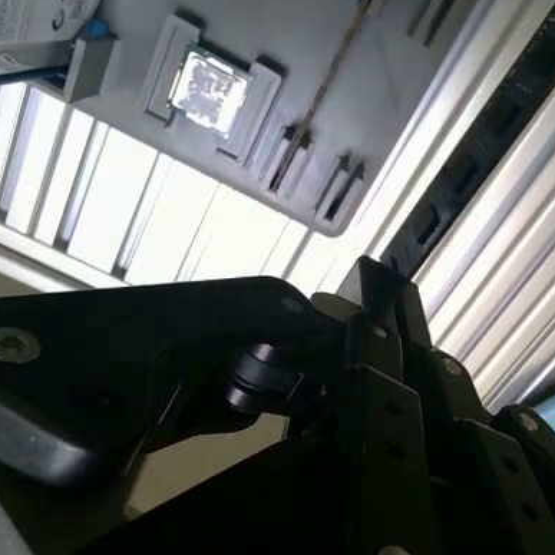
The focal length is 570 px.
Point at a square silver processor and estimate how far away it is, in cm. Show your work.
Pixel: (210, 86)
Edge pixels: (177, 75), (240, 107)
Apparent span = sqrt((240 - 177)**2 + (107 - 75)**2) = 71 px
True span ~ 3.6 cm
Distance from the camera = focal length * true span / apparent span = 570 * 3.6 / 71 = 28.9 cm
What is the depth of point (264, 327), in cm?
10.1
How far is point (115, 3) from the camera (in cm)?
28.9
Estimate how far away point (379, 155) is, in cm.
33.1
